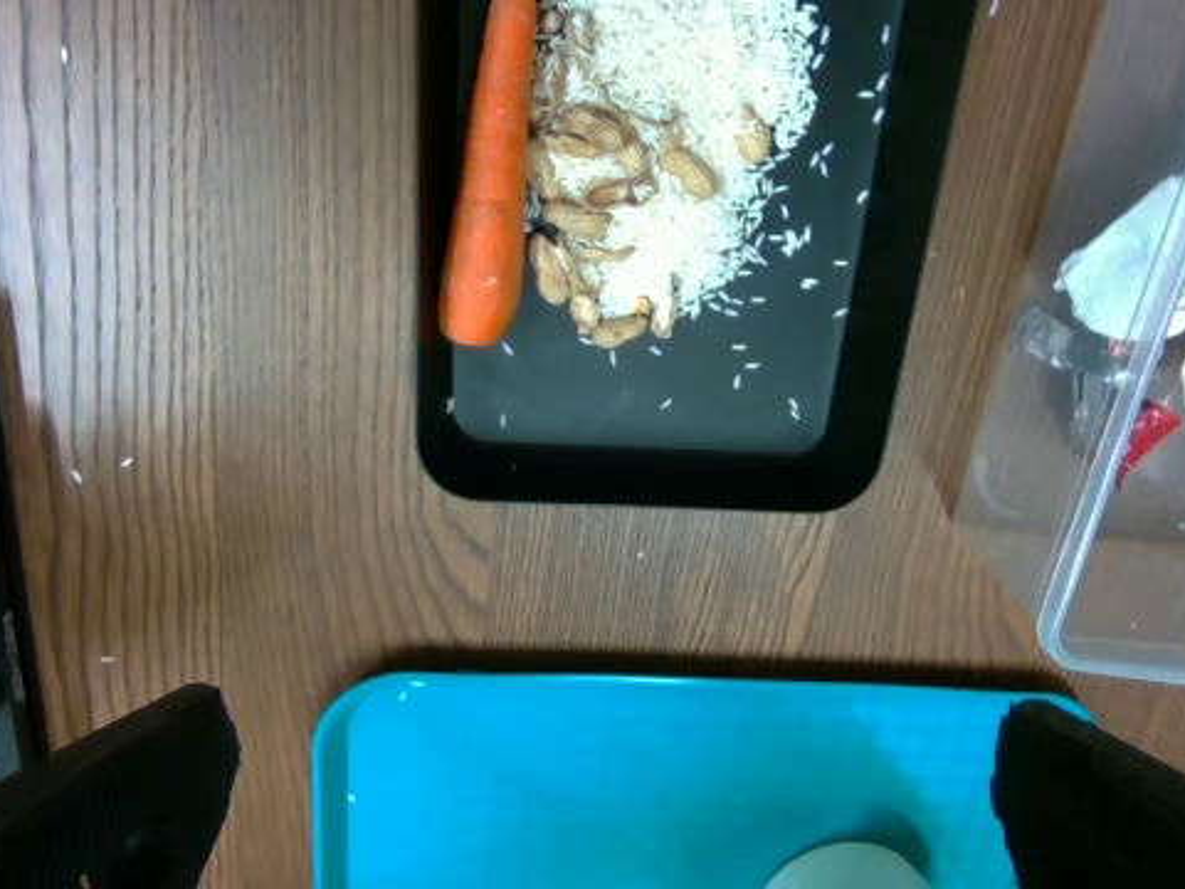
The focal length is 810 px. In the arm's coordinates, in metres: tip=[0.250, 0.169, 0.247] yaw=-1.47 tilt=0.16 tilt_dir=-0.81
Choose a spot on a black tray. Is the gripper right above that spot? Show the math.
Black tray: at (546, 428)
Where the gripper would land: (542, 313)
Gap right in the picture ≈ 0.001 m
Gap up in the picture ≈ -0.052 m
Picture right, in the arm's axes = (cos(yaw), sin(yaw)) = (cos(-1.47), sin(-1.47)) = (0.101, -0.995)
Picture up, in the arm's axes = (-sin(yaw), cos(yaw)) = (0.995, 0.101)
Move = gap right · picture right + gap up · picture up = 0.001 · (0.101, -0.995) + (-0.052) · (0.995, 0.101) = (-0.052, -0.006) m
Target = tip + move = (0.250, 0.169) + (-0.052, -0.006) = (0.198, 0.163) m
Length of the move = √((-0.052)² + (-0.006)²) = 0.052 m
Lined up (within 0.02 m)? 0.052 ≥ 0.02, so no
